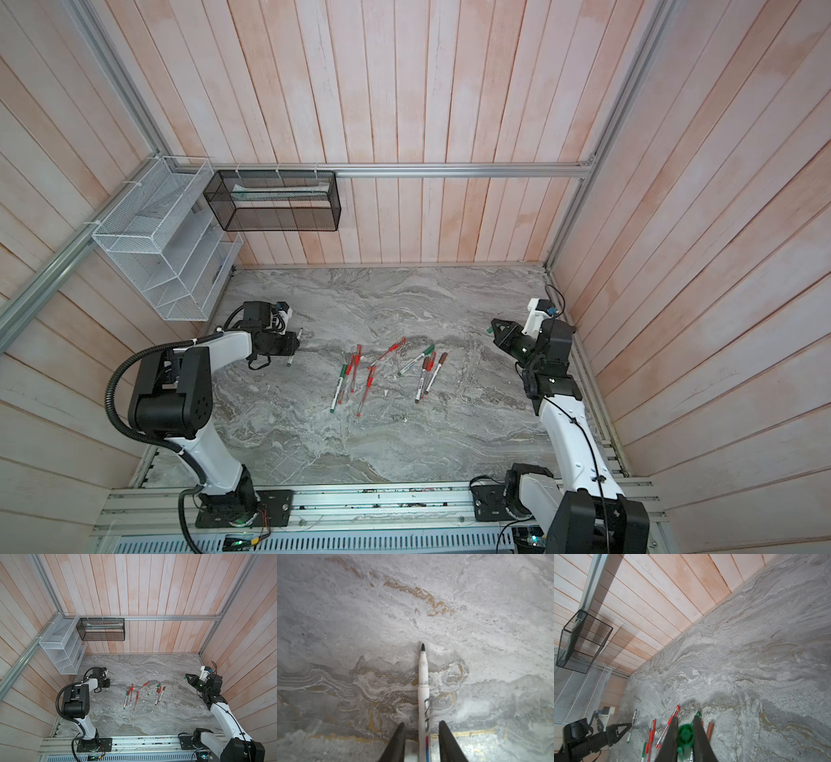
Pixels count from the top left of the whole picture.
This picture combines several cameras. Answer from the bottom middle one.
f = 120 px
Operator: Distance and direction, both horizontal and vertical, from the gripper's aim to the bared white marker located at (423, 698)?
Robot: Right by 0.1 centimeters, up by 2.0 centimeters
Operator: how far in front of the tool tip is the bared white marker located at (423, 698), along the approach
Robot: Roughly 1.0 centimeters
